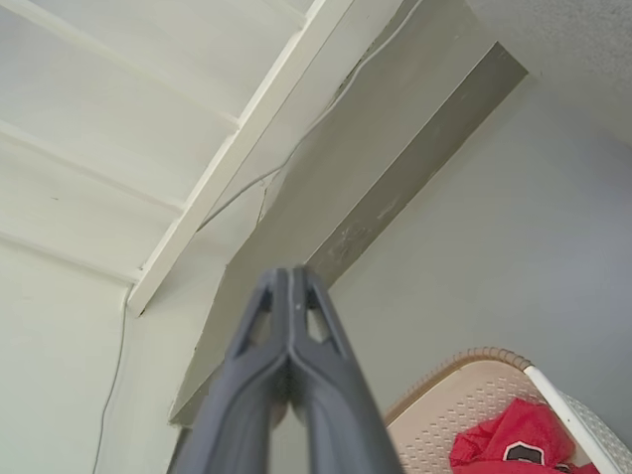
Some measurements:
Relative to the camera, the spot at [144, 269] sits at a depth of 96 cm.
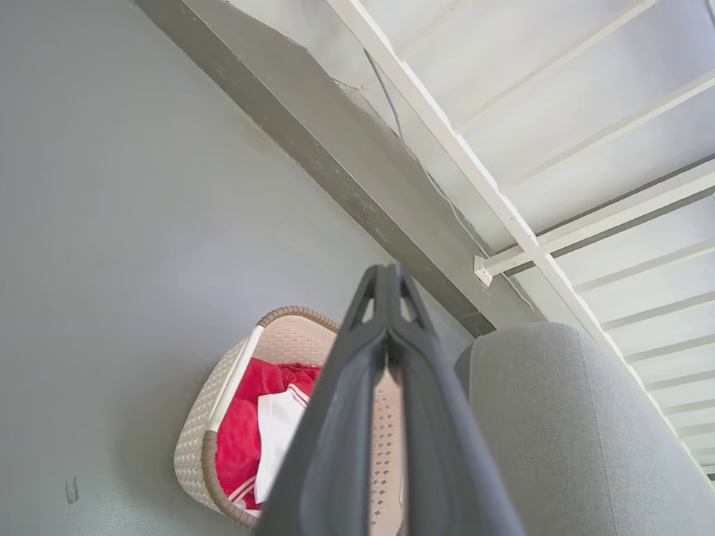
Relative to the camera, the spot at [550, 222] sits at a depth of 109 cm.
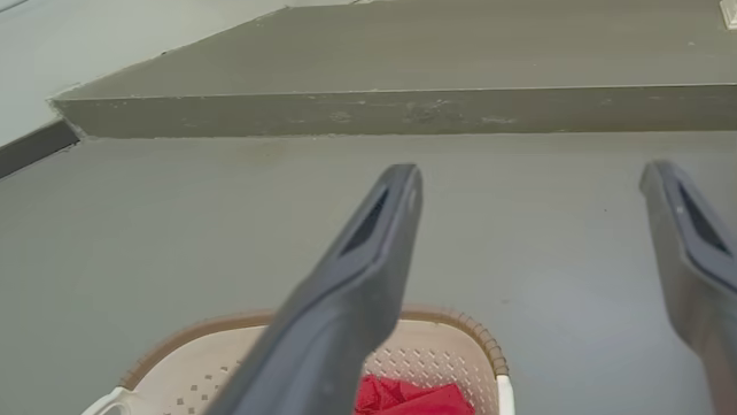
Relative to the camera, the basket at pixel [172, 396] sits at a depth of 46 cm.
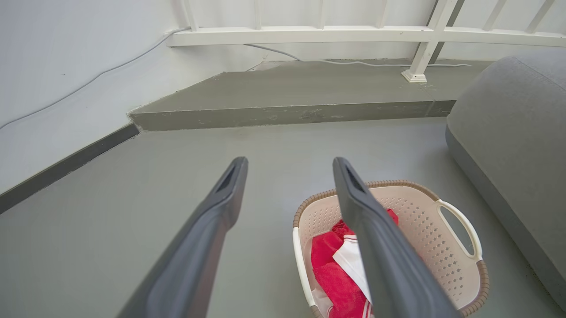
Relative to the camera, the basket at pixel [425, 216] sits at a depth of 42 cm.
